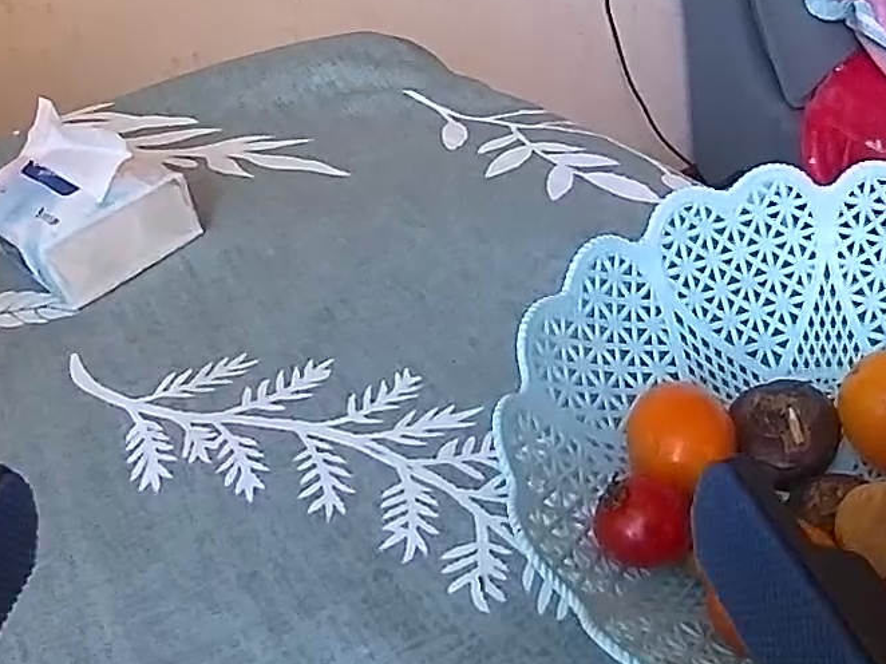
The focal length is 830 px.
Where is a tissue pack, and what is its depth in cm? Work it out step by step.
Position in the image: (78, 204)
Endpoints: (40, 281), (132, 149)
Span in pixels = √((132 - 40)² + (281 - 149)²) = 161 px
True span ≈ 8.5 cm
Depth = focal length × true span / span in pixels = 830 × 8.5 / 161 = 43.8 cm
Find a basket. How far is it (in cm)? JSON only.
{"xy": [770, 276], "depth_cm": 28.8}
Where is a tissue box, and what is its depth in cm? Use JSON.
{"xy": [145, 216], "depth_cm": 43.7}
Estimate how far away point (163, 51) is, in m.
1.221
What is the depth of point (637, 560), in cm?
20.9
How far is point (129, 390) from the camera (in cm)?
35.8
